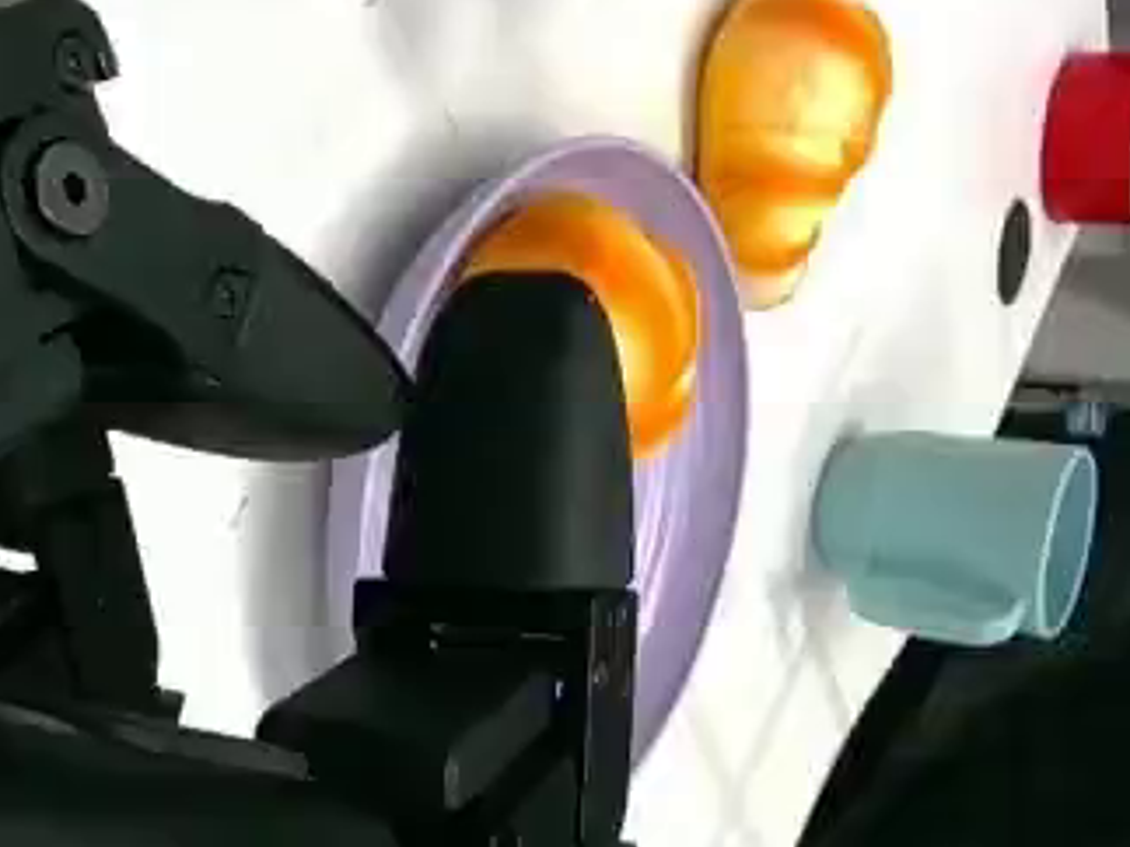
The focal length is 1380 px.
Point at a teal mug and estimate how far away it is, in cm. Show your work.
Pixel: (956, 540)
Endpoints: (818, 530), (1090, 550)
Apparent size = √((1090 − 818)² + (550 − 530)²) = 273 px
Physical size ≈ 11.0 cm
Depth = focal length × physical size ÷ apparent size = 1380 × 11.0 ÷ 273 = 55.6 cm
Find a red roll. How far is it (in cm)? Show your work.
Pixel: (1103, 162)
Endpoints: (1107, 54), (1107, 222)
Apparent size = 222 − 54 = 168 px
Physical size ≈ 8.9 cm
Depth = focal length × physical size ÷ apparent size = 1380 × 8.9 ÷ 168 = 73.1 cm
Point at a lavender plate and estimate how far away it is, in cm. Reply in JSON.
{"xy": [690, 481], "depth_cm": 44.6}
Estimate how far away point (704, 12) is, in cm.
42.9
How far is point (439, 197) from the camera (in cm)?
33.9
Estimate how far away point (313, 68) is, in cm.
29.7
